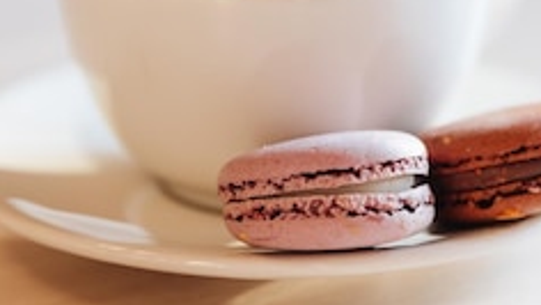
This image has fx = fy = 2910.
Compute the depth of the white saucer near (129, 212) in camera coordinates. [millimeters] 634 mm.
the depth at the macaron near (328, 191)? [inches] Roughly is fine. 23 in.
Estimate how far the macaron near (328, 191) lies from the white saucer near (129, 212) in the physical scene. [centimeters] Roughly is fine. 7 cm.
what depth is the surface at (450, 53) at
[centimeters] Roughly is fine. 64 cm.
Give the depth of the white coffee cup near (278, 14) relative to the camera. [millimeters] 619 mm.
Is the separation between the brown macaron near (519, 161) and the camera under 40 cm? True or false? False.
